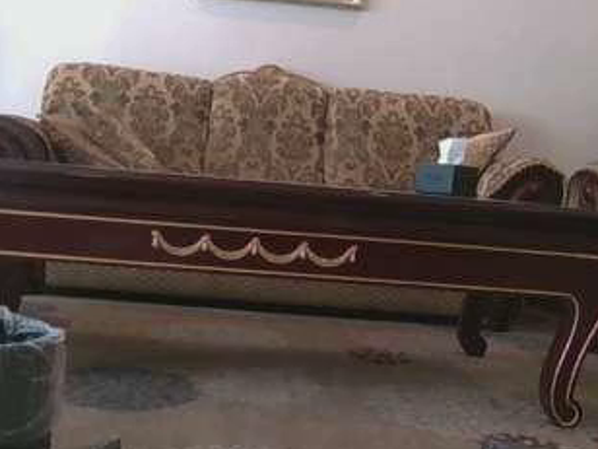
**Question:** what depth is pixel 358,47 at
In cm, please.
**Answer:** about 372.8 cm

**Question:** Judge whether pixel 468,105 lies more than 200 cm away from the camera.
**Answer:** yes

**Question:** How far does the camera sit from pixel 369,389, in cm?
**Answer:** about 193.1 cm

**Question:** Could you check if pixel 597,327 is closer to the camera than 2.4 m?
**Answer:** yes

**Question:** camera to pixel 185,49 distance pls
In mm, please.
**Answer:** about 3669 mm

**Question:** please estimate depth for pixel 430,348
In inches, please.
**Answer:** about 97.0 in

